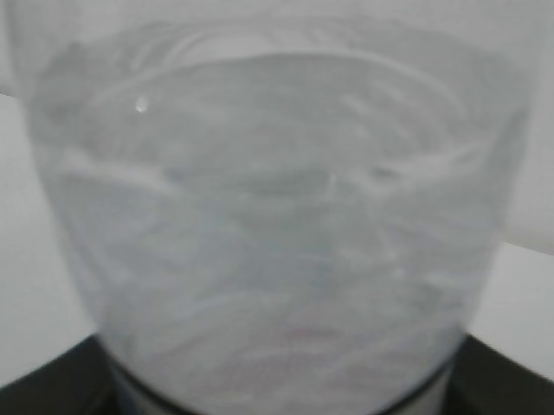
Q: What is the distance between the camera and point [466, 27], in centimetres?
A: Depth: 25.1cm.
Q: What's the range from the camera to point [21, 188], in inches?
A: Depth: 13.5in.
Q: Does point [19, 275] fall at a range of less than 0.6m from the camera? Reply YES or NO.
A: YES
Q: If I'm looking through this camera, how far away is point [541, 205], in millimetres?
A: Close to 268mm.
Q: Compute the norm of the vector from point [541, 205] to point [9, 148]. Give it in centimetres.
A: Close to 45.1cm.
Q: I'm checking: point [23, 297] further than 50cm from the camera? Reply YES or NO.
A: NO
